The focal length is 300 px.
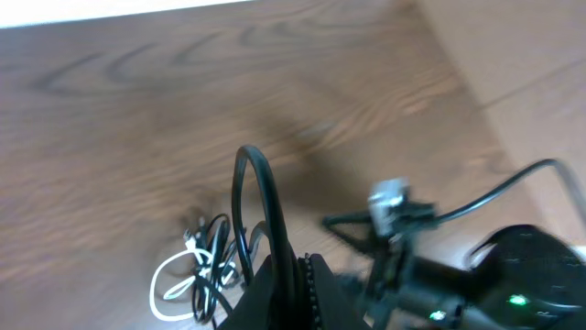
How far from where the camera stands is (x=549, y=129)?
2.252 ft

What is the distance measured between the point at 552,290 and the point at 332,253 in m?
0.351

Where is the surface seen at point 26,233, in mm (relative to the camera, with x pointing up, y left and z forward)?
(-86, 342, 374)

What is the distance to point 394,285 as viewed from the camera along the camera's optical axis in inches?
10.60

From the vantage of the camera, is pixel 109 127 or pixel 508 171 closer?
pixel 109 127

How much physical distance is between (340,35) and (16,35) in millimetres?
580

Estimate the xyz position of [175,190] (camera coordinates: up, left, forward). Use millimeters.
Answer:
(-38, 183, 454)

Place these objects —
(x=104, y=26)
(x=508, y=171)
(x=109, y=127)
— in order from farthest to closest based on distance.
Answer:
(x=508, y=171), (x=104, y=26), (x=109, y=127)

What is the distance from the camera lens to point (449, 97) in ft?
2.489

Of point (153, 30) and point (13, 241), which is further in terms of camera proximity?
point (153, 30)

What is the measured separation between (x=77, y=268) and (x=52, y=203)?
0.306 feet

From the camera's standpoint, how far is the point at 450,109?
0.745 m

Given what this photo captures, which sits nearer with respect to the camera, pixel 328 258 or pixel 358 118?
pixel 328 258

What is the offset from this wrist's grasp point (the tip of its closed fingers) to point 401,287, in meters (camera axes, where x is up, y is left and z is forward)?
(-0.077, -0.097, 0.173)

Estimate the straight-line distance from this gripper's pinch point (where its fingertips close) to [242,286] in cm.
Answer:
39.0

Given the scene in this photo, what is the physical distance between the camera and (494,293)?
0.677 feet

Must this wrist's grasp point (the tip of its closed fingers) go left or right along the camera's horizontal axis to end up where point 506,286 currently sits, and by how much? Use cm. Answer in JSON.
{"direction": "right", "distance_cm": 14.2}

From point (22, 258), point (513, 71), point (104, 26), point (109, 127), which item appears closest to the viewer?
point (22, 258)

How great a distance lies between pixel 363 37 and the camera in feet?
2.329

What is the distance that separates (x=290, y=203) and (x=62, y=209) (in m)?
0.327

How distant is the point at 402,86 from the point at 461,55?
0.767 ft

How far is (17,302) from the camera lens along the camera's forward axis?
1.157ft

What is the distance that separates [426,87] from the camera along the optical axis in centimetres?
73.8

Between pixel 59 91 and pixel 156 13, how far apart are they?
213 mm

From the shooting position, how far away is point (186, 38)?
0.536m

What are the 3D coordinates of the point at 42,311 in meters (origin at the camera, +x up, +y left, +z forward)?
(-0.177, 0.307, 0.358)

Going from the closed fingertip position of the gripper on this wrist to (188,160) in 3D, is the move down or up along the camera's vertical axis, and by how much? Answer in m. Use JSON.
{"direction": "up", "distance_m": 0.041}
